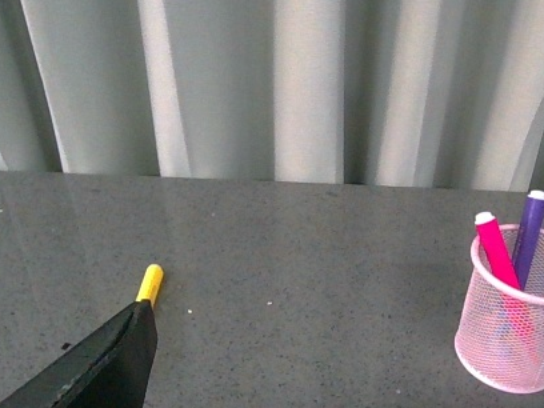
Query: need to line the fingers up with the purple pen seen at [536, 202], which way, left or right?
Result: Right.
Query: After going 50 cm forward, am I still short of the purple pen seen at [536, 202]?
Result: No.
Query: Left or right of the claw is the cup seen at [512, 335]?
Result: Right.
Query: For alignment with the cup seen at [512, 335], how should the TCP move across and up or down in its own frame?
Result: Right by 128 mm and down by 190 mm.
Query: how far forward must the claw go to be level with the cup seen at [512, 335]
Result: Approximately 198 mm.
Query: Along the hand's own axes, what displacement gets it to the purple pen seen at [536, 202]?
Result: Right by 140 mm, down by 104 mm and forward by 234 mm.
